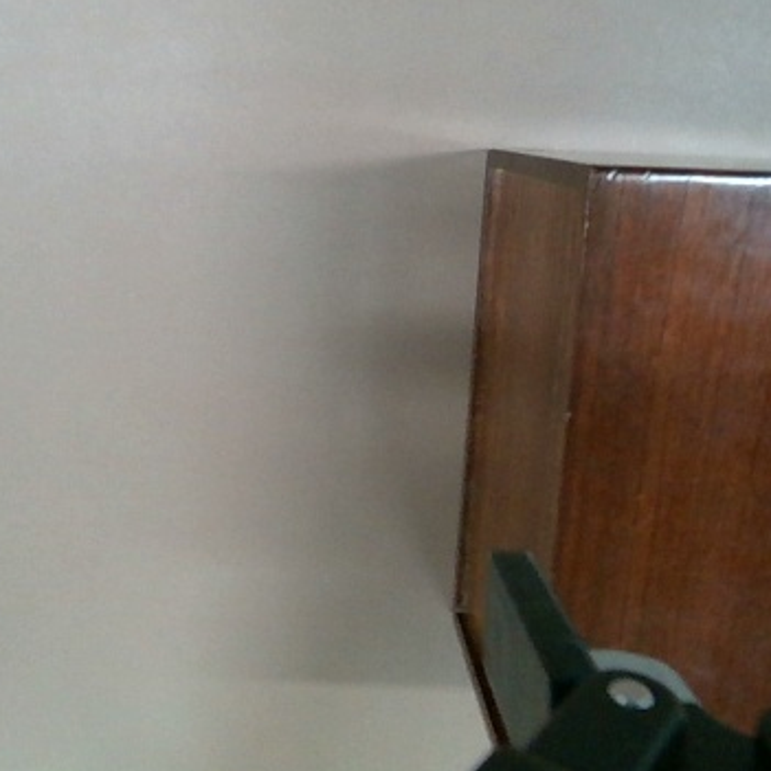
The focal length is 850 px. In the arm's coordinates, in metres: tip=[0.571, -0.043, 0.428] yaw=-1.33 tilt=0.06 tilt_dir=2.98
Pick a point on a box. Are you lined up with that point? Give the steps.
Box: pixel (743, 462)
Going straight down, the gripper lands at: (287, 274)
Error right in the picture ≈ 0.215 m
Error up in the picture ≈ -0.061 m
Picture right, in the arm's axes = (cos(yaw), sin(yaw)) = (cos(-1.33), sin(-1.33)) = (0.238, -0.971)
Picture up, in the arm's axes = (-sin(yaw), cos(yaw)) = (0.971, 0.238)
Move = error right × picture right + error up × picture up = 0.215 × (0.238, -0.971) + (-0.061) × (0.971, 0.238) = (-0.008, -0.223) m
Target = tip + move = (0.571, -0.043) + (-0.008, -0.223) = (0.563, -0.266) m
Length of the move = √((-0.008)² + (-0.223)²) = 0.223 m
Lined up (within 0.02 m)? 0.223 ≥ 0.02, so no
